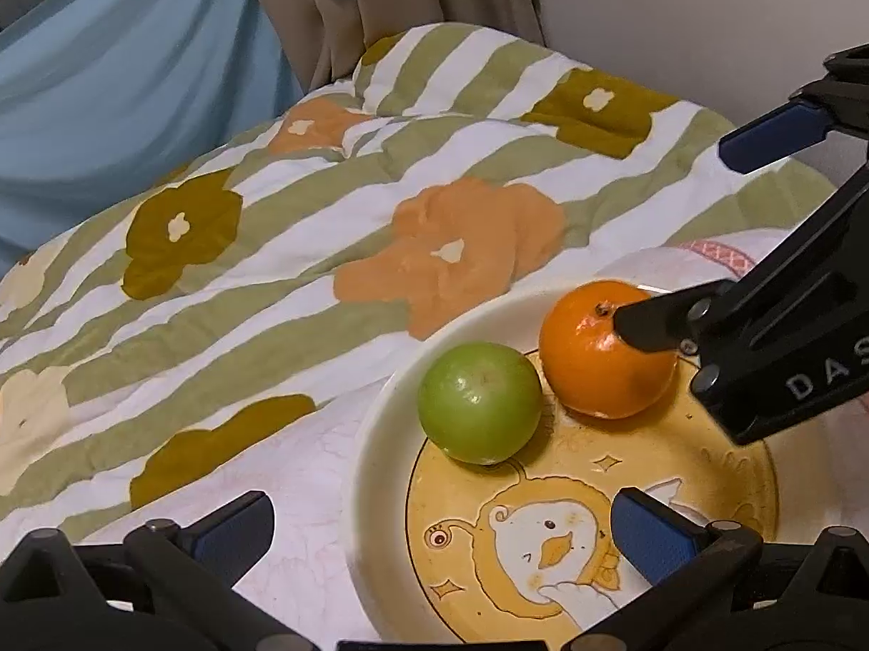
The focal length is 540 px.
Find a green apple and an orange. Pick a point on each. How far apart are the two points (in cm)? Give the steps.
Green apple: pixel (480, 395), depth: about 21.4 cm
Orange: pixel (599, 376), depth: about 21.2 cm
Gap in the image plane: about 5.0 cm
Depth gap = 21.4 - 21.2 = 0.2 cm
Distance = sqrt(gap in the image plane^2 + depth gap^2) = sqrt(5.0^2 + 0.2^2) = 5.0 cm
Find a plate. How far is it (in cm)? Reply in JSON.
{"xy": [457, 553], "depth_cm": 21.9}
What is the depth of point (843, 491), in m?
0.187
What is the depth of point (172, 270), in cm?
74.7
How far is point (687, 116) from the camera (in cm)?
61.0
